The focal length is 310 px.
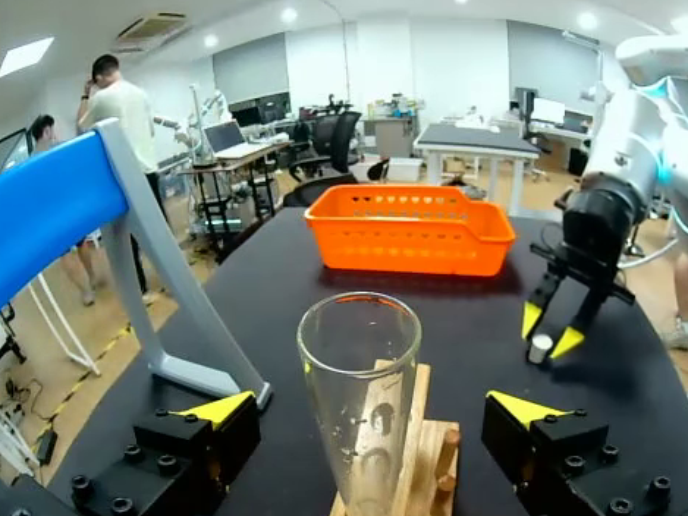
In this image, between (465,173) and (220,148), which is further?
(465,173)

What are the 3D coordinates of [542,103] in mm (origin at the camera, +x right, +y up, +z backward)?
(3044, 2550, -3764)

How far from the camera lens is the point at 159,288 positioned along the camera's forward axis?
2034mm

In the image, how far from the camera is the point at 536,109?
3.828 m

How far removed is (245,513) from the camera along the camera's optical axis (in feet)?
0.559

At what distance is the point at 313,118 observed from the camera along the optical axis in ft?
14.992

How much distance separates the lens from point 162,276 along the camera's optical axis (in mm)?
205

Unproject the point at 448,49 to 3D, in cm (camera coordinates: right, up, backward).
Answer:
(153.9, 334.3, -390.5)

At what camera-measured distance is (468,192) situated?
2.135m

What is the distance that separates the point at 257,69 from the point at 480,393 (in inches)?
246.11

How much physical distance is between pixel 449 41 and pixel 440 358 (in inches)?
205.86

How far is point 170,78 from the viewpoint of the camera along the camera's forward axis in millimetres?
4222

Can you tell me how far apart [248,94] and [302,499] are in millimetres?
6358

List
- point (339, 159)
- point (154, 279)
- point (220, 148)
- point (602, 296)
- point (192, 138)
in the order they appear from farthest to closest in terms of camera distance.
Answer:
point (192, 138), point (154, 279), point (220, 148), point (339, 159), point (602, 296)

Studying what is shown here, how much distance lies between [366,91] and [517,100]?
248.1 cm

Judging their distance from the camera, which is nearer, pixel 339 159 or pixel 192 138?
pixel 339 159

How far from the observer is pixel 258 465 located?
210 millimetres
